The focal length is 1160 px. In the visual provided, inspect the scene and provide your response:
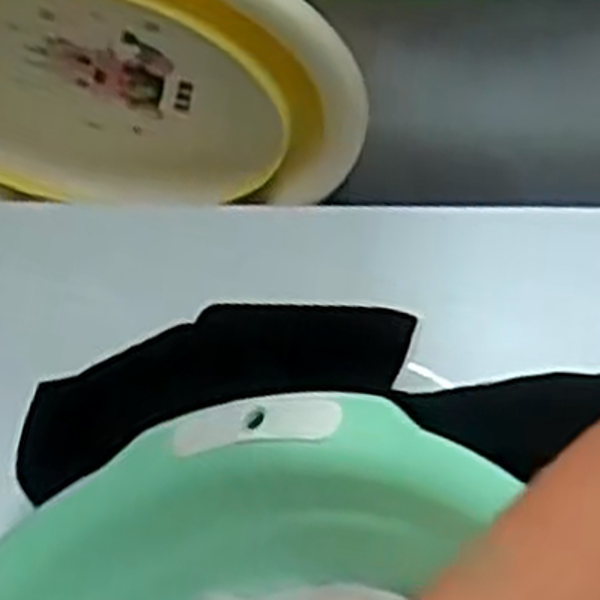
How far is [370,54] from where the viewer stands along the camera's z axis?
602 millimetres

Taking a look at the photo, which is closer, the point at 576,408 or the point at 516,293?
the point at 576,408

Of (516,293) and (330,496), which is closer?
(330,496)

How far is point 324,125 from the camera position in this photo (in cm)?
60.5

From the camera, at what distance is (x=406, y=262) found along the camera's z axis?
68.1cm

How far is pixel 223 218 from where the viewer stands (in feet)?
2.224

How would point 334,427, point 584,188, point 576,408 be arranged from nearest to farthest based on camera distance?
1. point 334,427
2. point 576,408
3. point 584,188

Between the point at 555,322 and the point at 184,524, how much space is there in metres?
0.279

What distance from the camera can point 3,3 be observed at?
0.584 meters

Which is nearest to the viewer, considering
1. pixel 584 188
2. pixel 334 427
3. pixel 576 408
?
pixel 334 427

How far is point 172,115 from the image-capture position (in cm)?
64.9

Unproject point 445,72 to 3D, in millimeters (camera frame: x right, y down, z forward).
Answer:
(77, -120, 609)

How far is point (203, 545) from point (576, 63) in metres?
0.305

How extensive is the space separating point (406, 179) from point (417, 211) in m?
0.029

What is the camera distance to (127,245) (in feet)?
2.262

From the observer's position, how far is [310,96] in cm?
58.1

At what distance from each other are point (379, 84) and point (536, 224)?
0.119 m

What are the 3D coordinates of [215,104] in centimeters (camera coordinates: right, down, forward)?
(-4.5, -10.5, 63.1)

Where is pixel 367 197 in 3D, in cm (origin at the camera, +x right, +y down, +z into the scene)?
(4.0, -6.0, 68.3)

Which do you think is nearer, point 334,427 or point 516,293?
point 334,427

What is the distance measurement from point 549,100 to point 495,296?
129 millimetres

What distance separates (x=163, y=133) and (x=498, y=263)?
20.6 cm

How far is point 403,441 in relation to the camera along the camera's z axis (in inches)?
18.27
